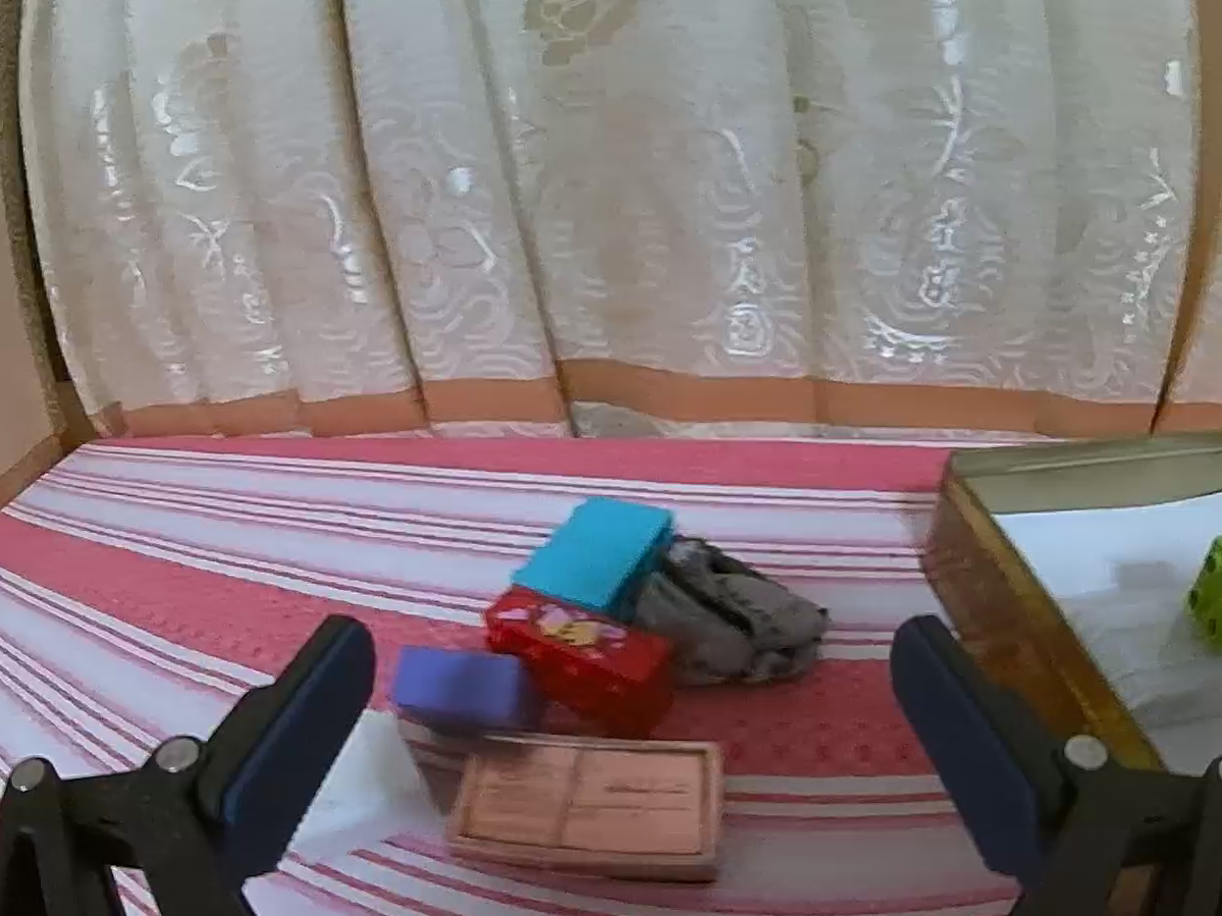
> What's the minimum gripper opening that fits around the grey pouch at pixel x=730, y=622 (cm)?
4.5 cm
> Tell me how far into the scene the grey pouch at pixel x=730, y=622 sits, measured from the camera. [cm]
19.7 cm
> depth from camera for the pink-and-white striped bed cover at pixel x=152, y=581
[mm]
259 mm
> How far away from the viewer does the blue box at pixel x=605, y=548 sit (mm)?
233 mm
